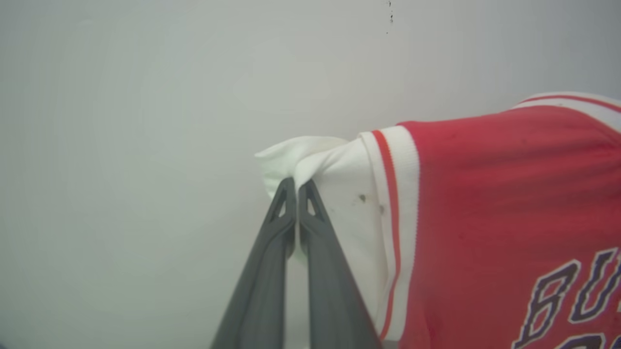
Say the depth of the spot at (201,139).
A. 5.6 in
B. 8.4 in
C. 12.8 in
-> C.
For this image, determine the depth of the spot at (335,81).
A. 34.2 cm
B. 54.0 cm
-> A.
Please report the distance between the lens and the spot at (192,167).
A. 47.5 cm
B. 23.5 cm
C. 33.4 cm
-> C.
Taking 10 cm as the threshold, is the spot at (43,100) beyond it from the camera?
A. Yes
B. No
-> A.
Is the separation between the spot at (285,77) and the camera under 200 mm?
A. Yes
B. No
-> B.
